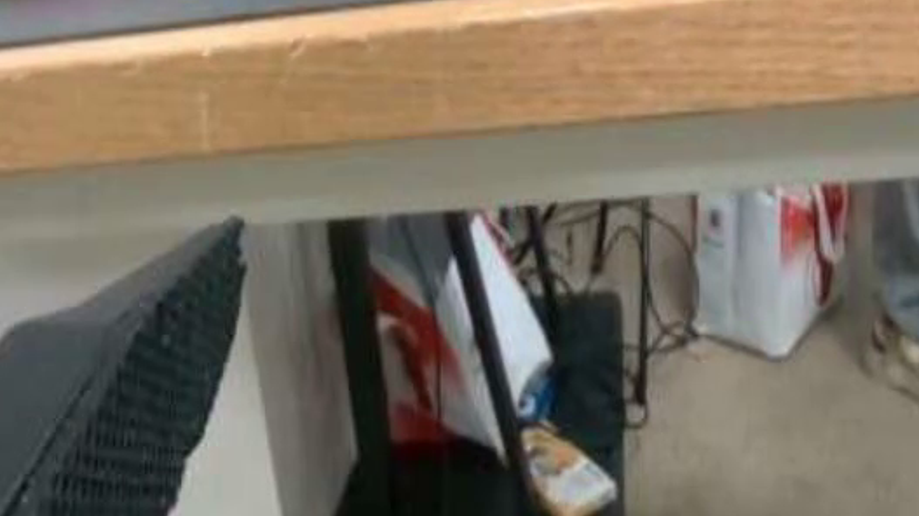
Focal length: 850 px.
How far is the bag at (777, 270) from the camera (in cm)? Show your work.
True size ≈ 28.5 cm
Endpoints: (696, 270), (836, 270)
Size in pixels = 836 - 696 = 140 px
Distance from the camera = focal length · true size / size in pixels = 850 · 28.5 / 140 = 173.0 cm
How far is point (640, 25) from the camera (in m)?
0.198
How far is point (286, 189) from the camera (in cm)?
23.3
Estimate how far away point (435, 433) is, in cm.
132.0
